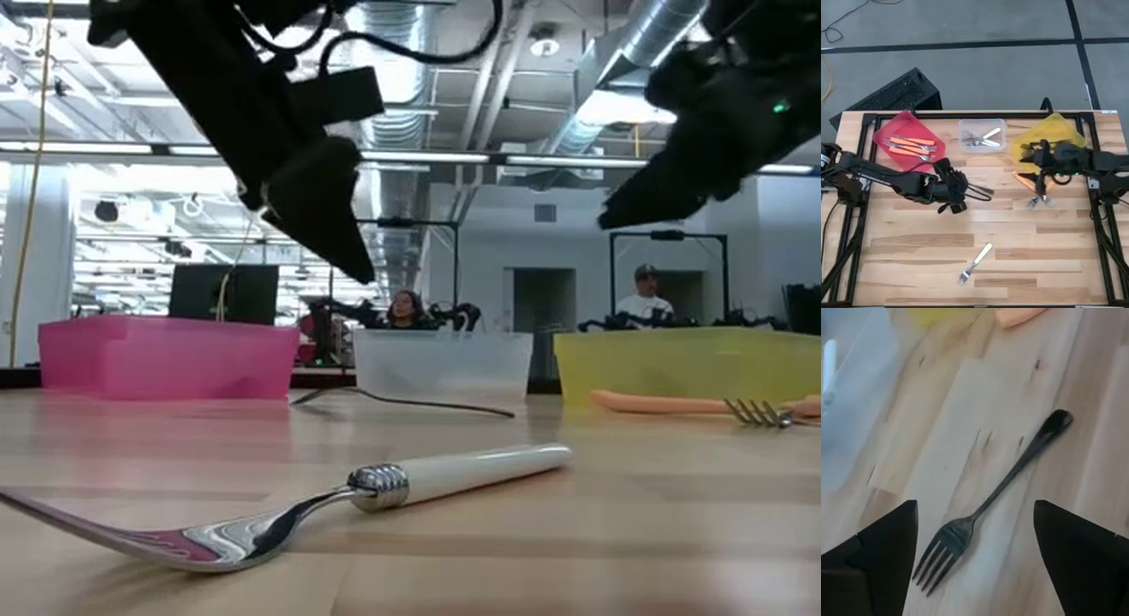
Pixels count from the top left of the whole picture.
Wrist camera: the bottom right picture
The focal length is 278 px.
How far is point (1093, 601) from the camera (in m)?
0.069
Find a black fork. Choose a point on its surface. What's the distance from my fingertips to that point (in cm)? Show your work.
Where the fingertips would meet: at (976, 512), depth ≈ 11.0 cm
Black fork: at (999, 492), depth ≈ 20.8 cm
Ahead = object depth − fingertip depth = 20.8 − 11.0 = 9.8 cm
Right of the fingertips ≈ 2.7 cm
Down from the fingertips ≈ 0.2 cm
Total distance = √(ahead² + right² + down²) = √(9.8² + 2.7² + 0.2²) = 10.2 cm
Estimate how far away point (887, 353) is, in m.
0.268
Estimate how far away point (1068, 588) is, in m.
0.081
